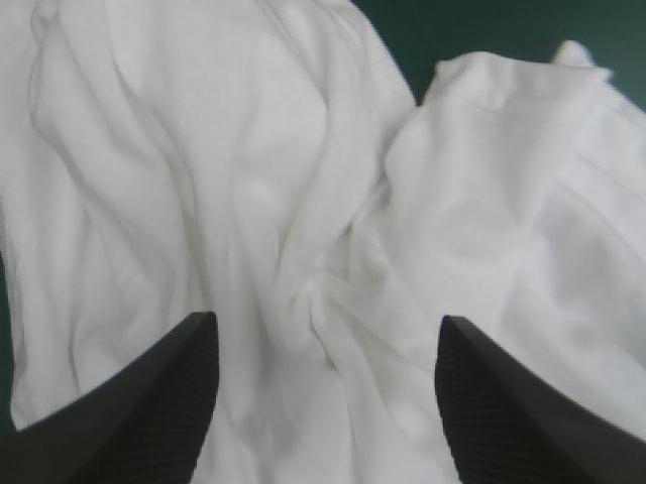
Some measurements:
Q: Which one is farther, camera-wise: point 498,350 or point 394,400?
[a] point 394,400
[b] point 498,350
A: a
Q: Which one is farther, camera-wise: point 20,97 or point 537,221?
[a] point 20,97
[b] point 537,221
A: a
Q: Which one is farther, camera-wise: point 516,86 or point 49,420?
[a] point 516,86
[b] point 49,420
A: a
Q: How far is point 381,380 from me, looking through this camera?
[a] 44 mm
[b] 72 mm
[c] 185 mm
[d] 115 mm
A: c
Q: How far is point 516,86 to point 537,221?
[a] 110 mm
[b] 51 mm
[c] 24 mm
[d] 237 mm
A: b
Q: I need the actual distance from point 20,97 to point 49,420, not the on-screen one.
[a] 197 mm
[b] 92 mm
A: a
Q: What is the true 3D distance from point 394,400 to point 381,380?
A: 8 mm
